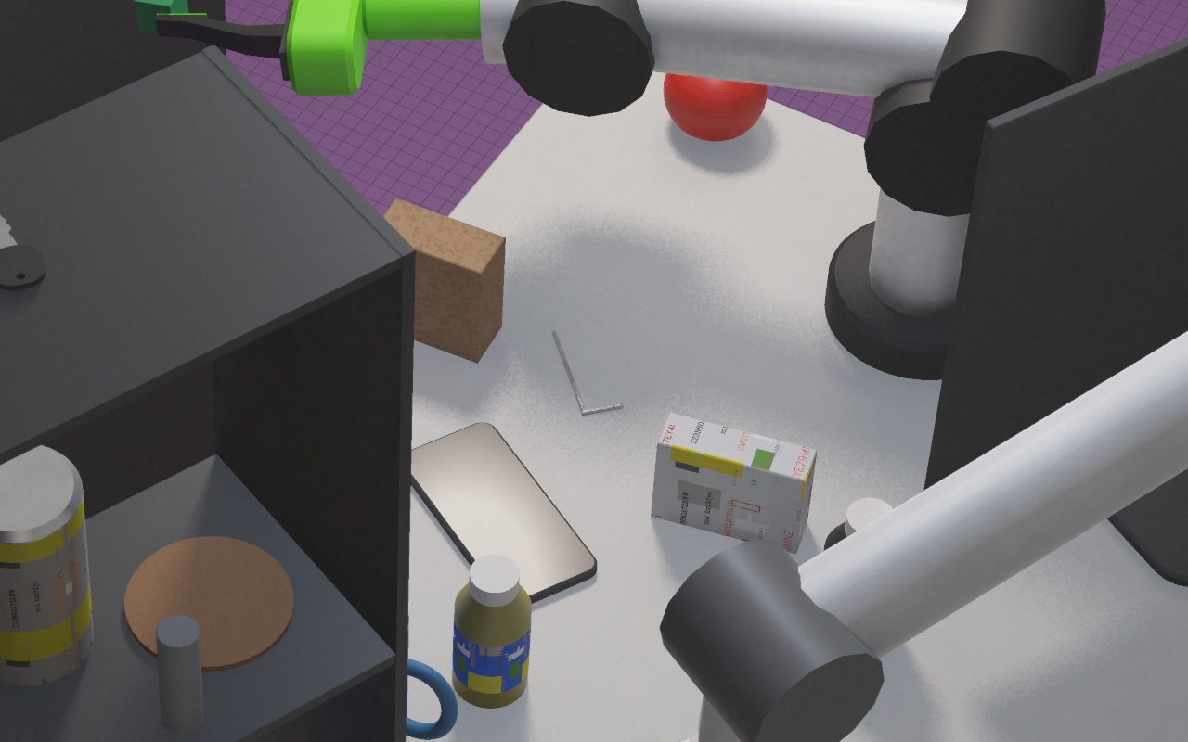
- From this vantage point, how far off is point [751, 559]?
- Around 199 centimetres.
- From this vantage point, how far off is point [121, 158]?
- Around 183 centimetres.
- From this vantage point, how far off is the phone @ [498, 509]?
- Around 247 centimetres.
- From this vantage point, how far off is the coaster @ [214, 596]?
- Around 202 centimetres.
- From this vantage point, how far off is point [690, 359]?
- Around 258 centimetres.
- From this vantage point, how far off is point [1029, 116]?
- Around 215 centimetres.
